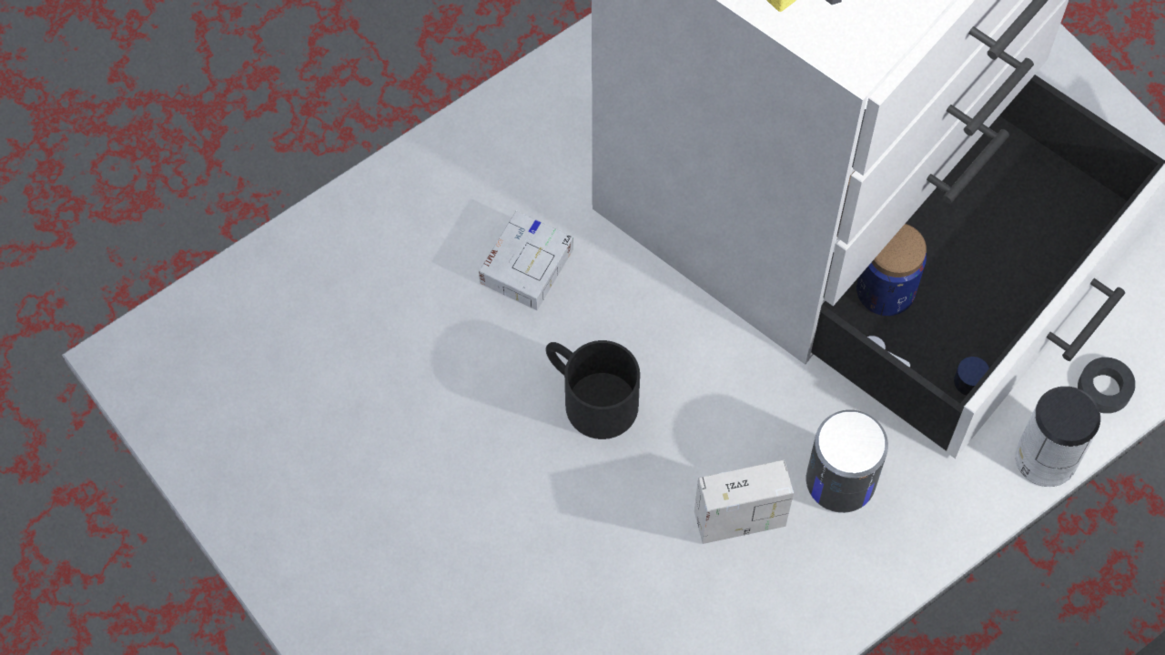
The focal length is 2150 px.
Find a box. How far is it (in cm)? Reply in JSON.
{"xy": [743, 501], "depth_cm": 215.2}
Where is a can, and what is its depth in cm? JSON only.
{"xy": [1058, 436], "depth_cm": 215.6}
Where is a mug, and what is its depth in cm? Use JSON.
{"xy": [599, 387], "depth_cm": 231.0}
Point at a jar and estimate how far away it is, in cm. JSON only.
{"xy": [894, 274], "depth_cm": 224.7}
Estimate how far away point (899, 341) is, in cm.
232.5
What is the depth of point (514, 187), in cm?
241.9
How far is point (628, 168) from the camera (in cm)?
226.0
